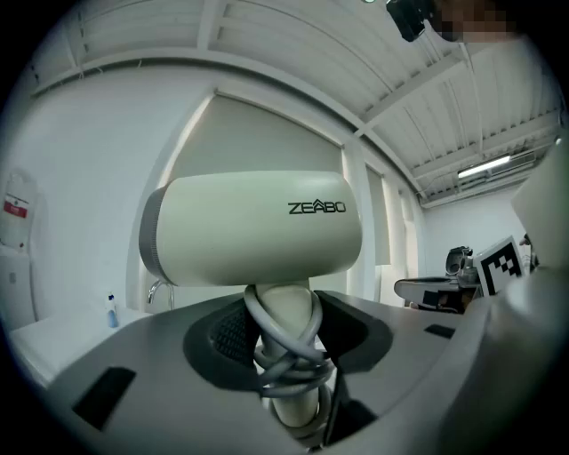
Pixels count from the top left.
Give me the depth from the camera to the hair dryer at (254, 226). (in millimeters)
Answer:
63
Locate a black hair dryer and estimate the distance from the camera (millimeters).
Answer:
Black hair dryer not visible.
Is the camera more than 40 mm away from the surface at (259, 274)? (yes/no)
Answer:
Yes.
